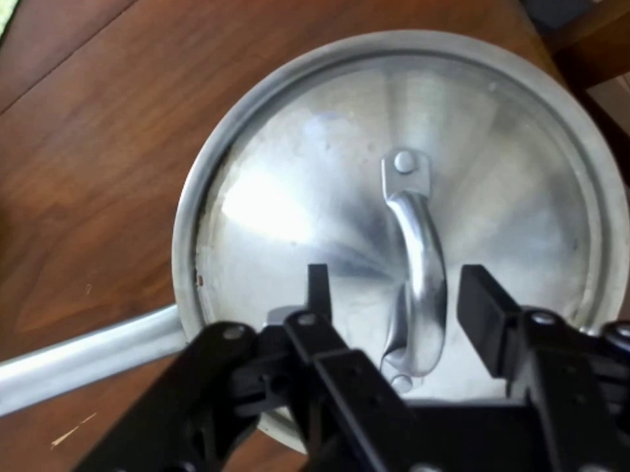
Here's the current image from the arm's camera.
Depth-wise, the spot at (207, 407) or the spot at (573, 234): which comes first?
The closer one is the spot at (207, 407).

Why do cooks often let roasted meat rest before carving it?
Resting helps the meat hold on to its juices when it is cut.

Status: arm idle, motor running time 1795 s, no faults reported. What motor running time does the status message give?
1795 s

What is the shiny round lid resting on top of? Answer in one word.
Pan

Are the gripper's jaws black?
Yes, the gripper's jaws are black.

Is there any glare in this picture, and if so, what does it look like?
Yes, a bright white patch

